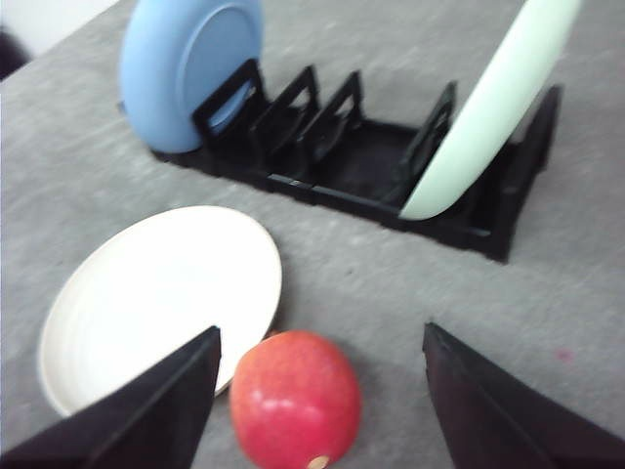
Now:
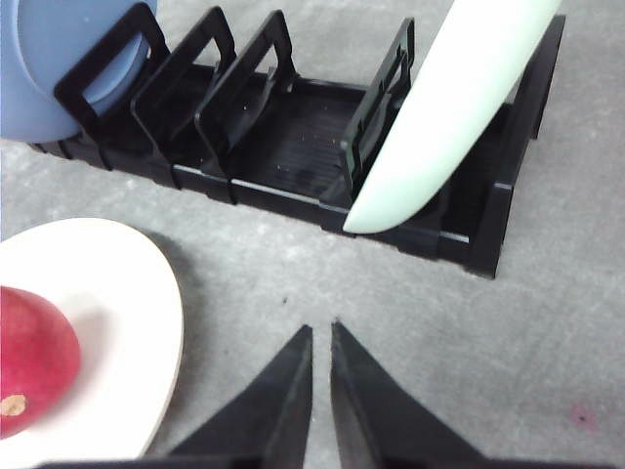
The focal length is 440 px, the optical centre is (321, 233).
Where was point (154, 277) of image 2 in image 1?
[256, 249]
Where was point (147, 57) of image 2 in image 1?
[249, 99]
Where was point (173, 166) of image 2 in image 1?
[270, 175]
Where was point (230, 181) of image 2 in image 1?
[313, 187]
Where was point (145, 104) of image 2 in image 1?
[260, 128]
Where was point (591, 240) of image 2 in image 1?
[579, 242]
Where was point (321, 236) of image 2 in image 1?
[379, 230]
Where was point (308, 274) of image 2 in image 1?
[368, 255]
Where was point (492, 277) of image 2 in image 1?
[506, 262]
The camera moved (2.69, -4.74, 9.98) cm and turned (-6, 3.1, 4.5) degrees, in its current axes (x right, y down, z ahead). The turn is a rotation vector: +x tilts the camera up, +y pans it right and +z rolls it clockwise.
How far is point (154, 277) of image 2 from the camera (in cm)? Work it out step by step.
In image 1: (256, 249)
Lens distortion: small
Without the rotation = (256, 249) rotated by (6, -3.1, -4.5) degrees = (231, 209)
Disparity in x = 231 − 154 = 77 px
Pixels from centre = 231 − 321 = -90 px
Depth = (focal length × move right − pixels from centre × move ahead) / disparity = (440 × 2.69 − (-90) × 9.98) / 77 = (1183.6 − (-898.2)) / 77 = 2081.8 / 77 = 27.0 cm
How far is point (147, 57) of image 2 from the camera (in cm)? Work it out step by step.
In image 1: (249, 99)
Lens distortion: small
Without the rotation = (249, 99) rotated by (6, -3.1, -4.5) degrees = (208, 52)
Disparity in x = 208 − 147 = 61 px
Pixels from centre = 208 − 321 = -113 px
Depth = (focal length × move right − pixels from centre × move ahead) / disparity = (440 × 2.69 − (-113) × 9.98) / 61 = (1183.6 − (-1127.74)) / 61 = 2311.34 / 61 = 37.9 cm
